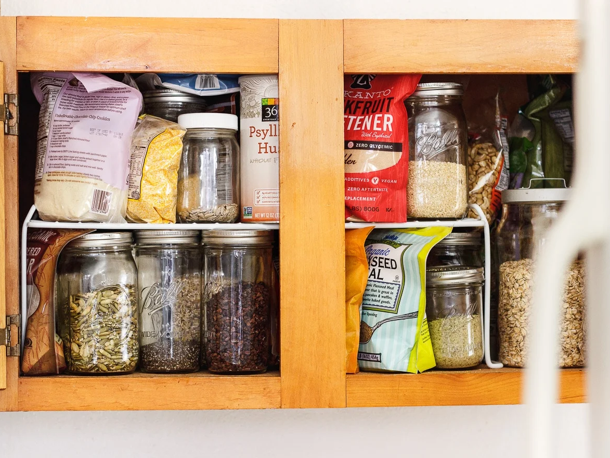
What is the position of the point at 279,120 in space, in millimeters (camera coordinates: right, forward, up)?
(-39, 966, 168)

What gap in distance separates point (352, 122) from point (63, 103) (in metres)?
0.48

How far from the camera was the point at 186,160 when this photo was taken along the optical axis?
105 centimetres

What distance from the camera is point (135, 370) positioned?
104 centimetres

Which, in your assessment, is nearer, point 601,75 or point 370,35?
point 601,75

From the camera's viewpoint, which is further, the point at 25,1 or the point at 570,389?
the point at 25,1

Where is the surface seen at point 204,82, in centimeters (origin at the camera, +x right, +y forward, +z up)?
(-17, 106, 25)

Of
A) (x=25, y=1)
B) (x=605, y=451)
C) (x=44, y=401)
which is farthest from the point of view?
(x=25, y=1)

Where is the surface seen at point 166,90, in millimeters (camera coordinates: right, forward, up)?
(-240, 1083, 240)

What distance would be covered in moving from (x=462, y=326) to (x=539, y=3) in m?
0.78

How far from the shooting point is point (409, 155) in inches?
42.4

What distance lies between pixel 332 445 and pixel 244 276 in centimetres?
51

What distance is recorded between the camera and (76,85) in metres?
1.03

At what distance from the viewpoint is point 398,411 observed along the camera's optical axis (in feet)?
4.42

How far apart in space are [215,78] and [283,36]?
0.52 feet

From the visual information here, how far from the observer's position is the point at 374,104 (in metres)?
1.04

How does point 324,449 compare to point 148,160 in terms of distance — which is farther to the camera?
point 324,449

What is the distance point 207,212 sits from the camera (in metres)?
1.03

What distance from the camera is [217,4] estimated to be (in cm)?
133

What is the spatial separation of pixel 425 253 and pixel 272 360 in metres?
0.32

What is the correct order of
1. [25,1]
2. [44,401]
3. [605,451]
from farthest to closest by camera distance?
[25,1]
[44,401]
[605,451]

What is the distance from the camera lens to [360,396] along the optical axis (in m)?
0.98

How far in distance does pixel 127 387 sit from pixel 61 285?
22cm
